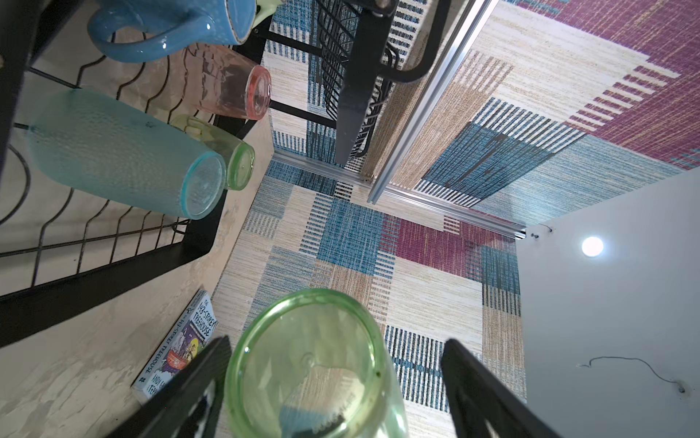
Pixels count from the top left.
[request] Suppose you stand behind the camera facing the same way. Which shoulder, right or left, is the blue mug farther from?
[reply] right
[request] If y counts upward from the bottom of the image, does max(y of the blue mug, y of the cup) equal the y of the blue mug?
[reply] yes
